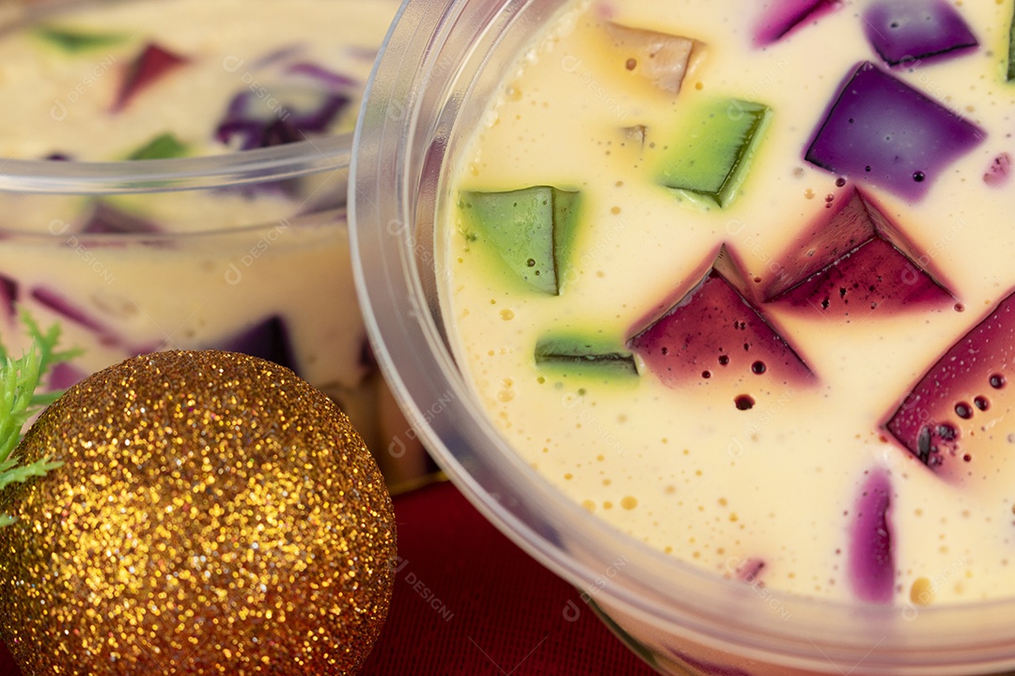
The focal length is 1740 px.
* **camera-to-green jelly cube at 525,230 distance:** 20.3cm
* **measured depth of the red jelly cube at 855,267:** 19.5cm
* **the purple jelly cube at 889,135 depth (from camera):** 20.5cm
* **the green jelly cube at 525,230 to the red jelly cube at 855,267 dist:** 3.8cm
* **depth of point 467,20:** 21.9cm
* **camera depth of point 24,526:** 18.9cm
